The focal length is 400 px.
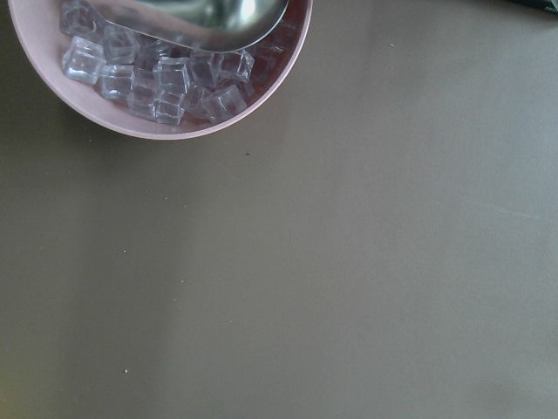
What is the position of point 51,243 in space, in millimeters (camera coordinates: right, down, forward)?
(-211, 33, 371)

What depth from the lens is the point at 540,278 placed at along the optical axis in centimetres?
39.4

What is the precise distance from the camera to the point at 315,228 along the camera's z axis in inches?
14.97

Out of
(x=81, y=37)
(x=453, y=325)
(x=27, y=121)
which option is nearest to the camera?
(x=81, y=37)

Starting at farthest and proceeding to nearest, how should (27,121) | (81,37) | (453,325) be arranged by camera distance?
(453,325) > (27,121) > (81,37)

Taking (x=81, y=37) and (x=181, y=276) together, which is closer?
(x=81, y=37)

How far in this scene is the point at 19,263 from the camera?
0.372 m

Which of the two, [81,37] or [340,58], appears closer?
[81,37]

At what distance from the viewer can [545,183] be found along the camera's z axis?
1.265 ft

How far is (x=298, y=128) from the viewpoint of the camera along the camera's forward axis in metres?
0.371

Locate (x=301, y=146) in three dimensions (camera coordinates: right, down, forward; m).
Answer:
(0.020, -0.057, 0.373)

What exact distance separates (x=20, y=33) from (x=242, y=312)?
0.280 metres

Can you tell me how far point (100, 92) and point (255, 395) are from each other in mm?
307

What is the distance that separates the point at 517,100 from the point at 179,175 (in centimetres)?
32.3

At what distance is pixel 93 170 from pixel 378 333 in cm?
30.9

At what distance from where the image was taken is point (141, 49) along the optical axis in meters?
0.303

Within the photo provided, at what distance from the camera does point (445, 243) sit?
387 millimetres

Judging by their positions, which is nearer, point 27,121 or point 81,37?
point 81,37

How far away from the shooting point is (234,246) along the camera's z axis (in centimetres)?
37.9

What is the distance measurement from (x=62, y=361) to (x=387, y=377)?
31.4cm

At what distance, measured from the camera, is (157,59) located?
306 mm

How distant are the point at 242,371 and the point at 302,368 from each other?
0.058 meters

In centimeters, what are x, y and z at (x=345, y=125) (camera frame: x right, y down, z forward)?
(6.1, -7.7, 37.3)
